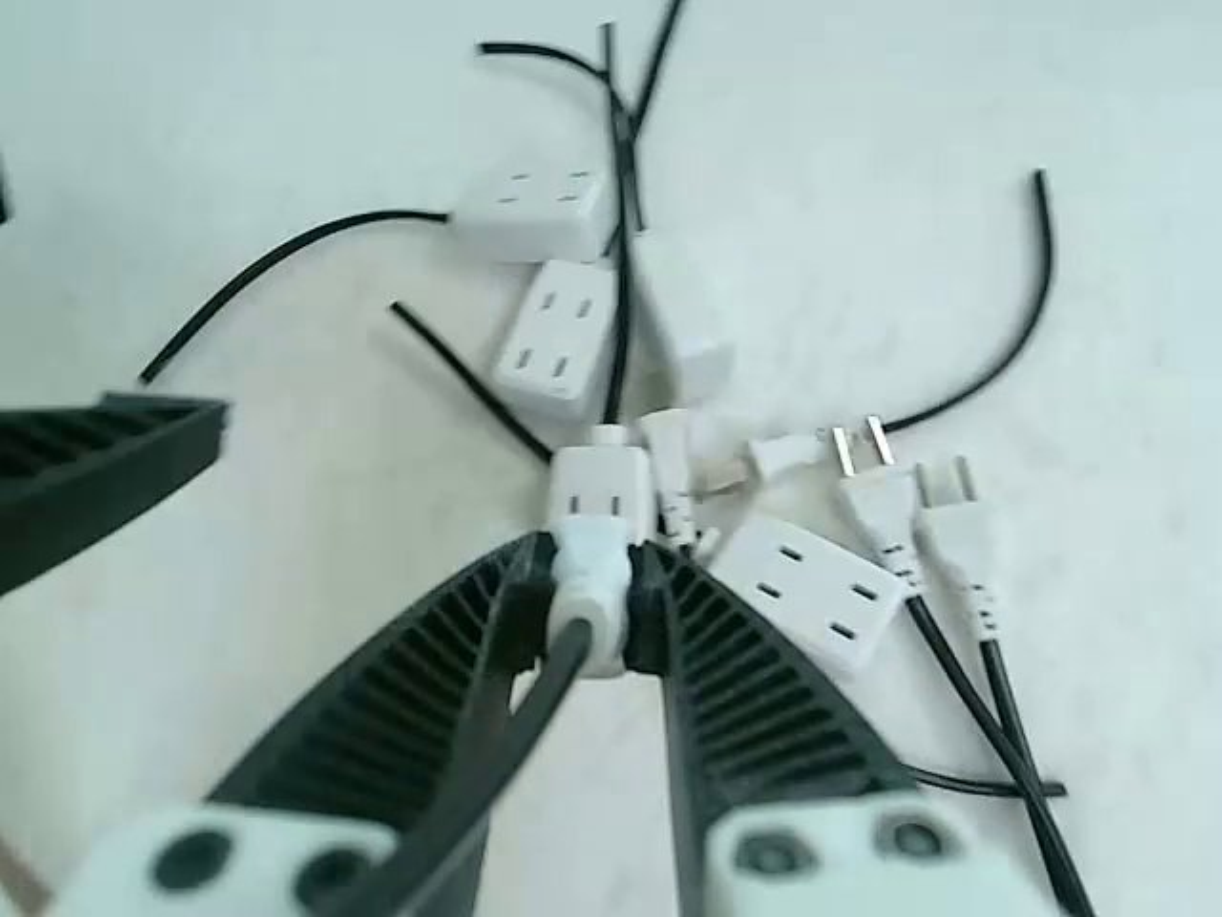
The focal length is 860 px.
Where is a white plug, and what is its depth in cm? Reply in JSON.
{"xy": [587, 597], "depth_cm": 11.8}
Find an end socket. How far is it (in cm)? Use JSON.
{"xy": [594, 480], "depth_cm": 24.5}
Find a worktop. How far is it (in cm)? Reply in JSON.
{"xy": [231, 115], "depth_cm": 33.3}
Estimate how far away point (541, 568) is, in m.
0.13
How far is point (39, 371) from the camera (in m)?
0.30
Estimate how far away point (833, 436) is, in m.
0.27
